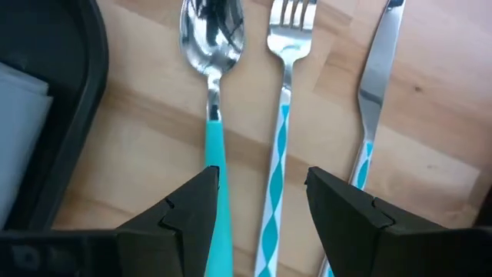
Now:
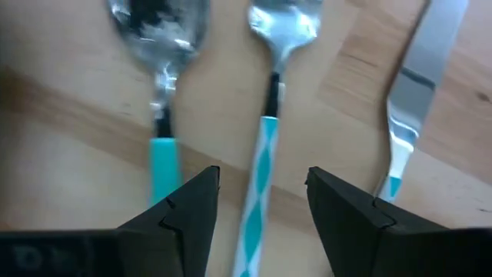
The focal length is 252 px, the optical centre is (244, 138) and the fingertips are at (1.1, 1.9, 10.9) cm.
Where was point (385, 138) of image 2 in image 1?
[359, 117]
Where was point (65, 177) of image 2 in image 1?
[136, 156]
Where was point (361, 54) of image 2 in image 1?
[339, 63]
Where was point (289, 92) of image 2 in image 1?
[295, 90]
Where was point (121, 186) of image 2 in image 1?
[179, 162]
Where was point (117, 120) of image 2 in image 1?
[178, 112]
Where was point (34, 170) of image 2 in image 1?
[113, 151]
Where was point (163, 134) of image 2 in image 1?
[214, 119]
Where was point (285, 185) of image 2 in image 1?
[297, 153]
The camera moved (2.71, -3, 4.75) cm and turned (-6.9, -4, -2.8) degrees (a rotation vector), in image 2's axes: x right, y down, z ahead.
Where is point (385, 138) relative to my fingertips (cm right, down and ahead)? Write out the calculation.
In image 1: (359, 117)
Lens distortion: small
With the camera's turn undone = (359, 117) rotated by (6.9, 4, 2.8) degrees = (385, 91)
Shift in y = 91 − 138 = -47 px
Pixels from centre = 91 − 138 = -47 px
Depth = (focal length × move down − pixels from centre × move ahead) / shift = (252 × (-3) − (-47) × 4.75) / (-47) = (-756 − (-223.25)) / (-47) = -532.75 / (-47) = 11.3 cm
Right of the camera = (x − centre x) × depth / focal length = (385 − 244) × 11.3 / 252 = 6.3 cm
Down from the camera = (y − centre y) × depth / focal length = (138 − 138) × 11.3 / 252 = 0.0 cm
From the fingertips = (right, down, depth) − fingertips = (6.3, 0.0, 11.3) − (1.1, 1.9, 10.9) = (5.2, -1.9, 0.4) cm
Would closing now pinch that exact spot? no
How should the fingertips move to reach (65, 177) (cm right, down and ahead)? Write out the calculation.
In image 1: (136, 156)
Lens distortion: small
With the camera's turn undone = (136, 156) rotated by (6.9, 4, 2.8) degrees = (156, 121)
Shift in x = 156 − 65 = 91 px
Pixels from centre = 156 − 244 = -88 px
Depth = (focal length × move right − pixels from centre × move ahead) / shift = (252 × 2.71 − (-88) × 4.75) / 91 = (682.92 − (-418)) / 91 = 1100.92 / 91 = 12.1 cm
Right of the camera = (x − centre x) × depth / focal length = (65 − 244) × 12.1 / 252 = -8.6 cm
Down from the camera = (y − centre y) × depth / focal length = (177 − 138) × 12.1 / 252 = 1.9 cm
From the fingertips = (right, down, depth) − fingertips = (-8.6, 1.9, 12.1) − (1.1, 1.9, 10.9) = (-9.7, 0.0, 1.2) cm
Would closing now pinch that exact spot? no
